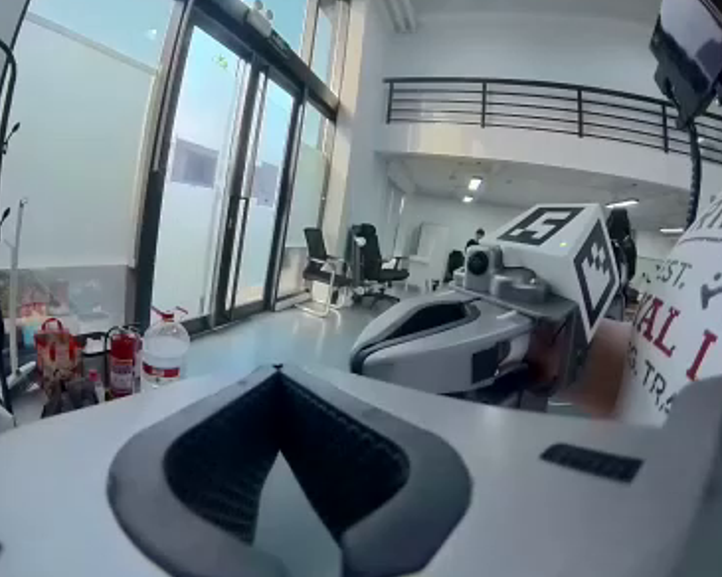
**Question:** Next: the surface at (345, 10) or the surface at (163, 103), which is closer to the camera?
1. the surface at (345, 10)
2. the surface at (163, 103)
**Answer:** 2. the surface at (163, 103)

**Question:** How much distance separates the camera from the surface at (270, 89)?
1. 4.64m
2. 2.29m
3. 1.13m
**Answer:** 2. 2.29m

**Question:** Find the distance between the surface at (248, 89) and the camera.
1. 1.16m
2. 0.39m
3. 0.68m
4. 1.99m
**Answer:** 4. 1.99m

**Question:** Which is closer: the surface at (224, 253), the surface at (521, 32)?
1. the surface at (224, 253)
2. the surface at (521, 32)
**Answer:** 1. the surface at (224, 253)

